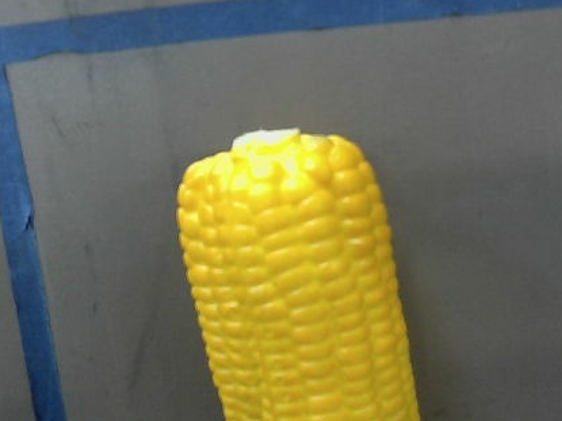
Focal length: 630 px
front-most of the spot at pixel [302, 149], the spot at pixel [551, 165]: The spot at pixel [302, 149]
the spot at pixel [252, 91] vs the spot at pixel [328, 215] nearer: The spot at pixel [328, 215]
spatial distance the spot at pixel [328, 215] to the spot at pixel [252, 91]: 55 millimetres
